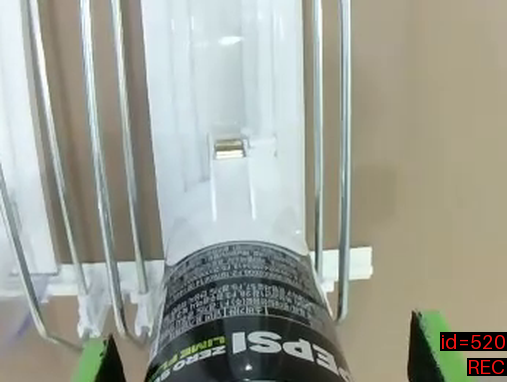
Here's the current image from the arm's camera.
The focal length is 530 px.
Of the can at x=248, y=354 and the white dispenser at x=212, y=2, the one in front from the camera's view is the can.
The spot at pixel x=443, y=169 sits 24.1 centimeters from the camera.
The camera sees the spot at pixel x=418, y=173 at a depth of 24.1 centimeters.
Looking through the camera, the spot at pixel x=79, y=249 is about 23.9 centimeters away.
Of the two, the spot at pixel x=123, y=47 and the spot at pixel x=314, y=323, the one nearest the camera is the spot at pixel x=314, y=323.
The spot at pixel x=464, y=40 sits 22.1 centimeters from the camera.
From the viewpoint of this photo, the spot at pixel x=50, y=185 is 22.7 centimeters away.
